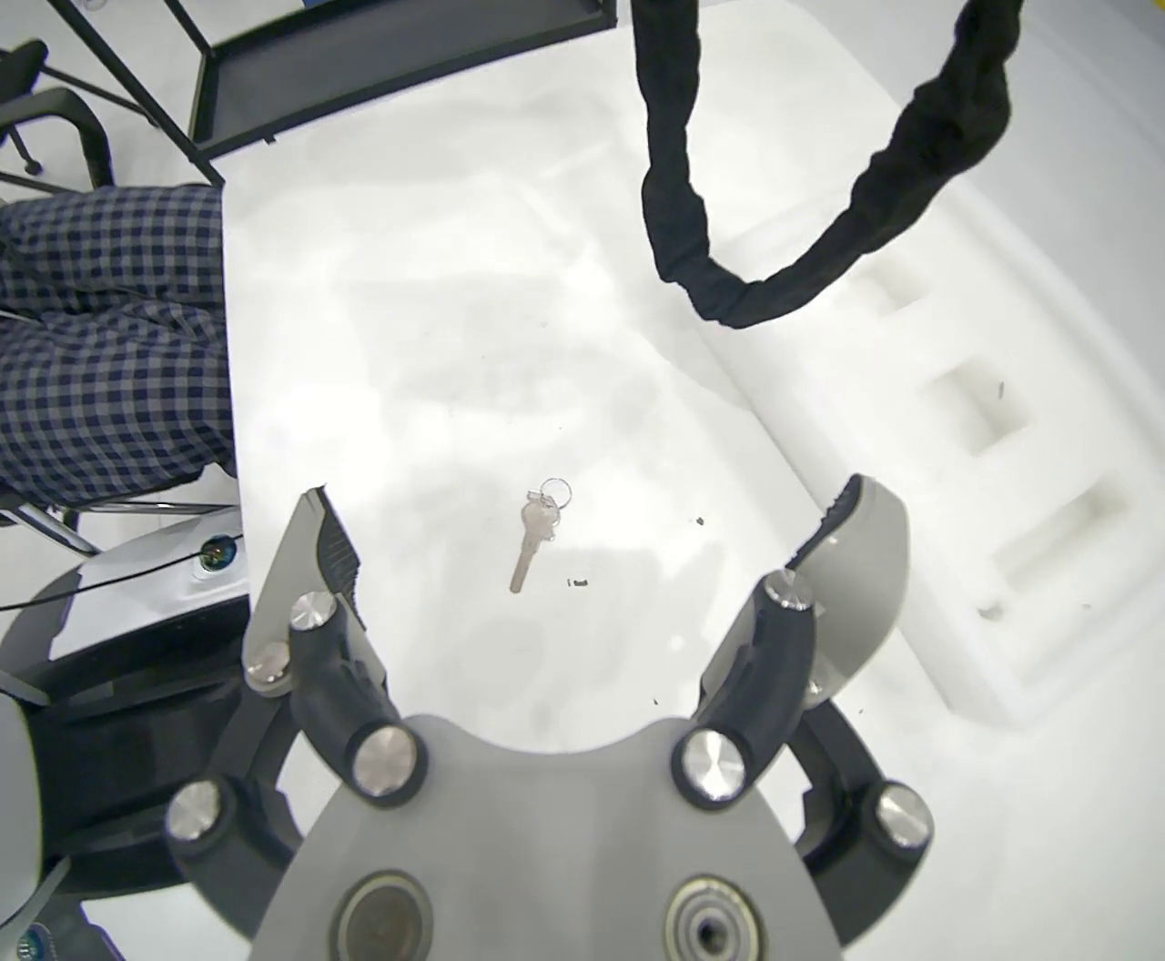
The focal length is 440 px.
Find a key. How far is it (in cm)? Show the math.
Pixel: (540, 511)
Edge pixels: (518, 592), (545, 496)
Size in pixels = √((545 - 518)² + (592 - 496)²) = 100 px
Real size ≈ 6.2 cm
Depth = focal length · real size / size in pixels = 440 · 6.2 / 100 = 27.3 cm
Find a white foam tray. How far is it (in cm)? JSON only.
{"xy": [957, 371], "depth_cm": 24.4}
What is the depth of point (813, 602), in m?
0.071
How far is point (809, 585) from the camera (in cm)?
7.3
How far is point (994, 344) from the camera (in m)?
0.244
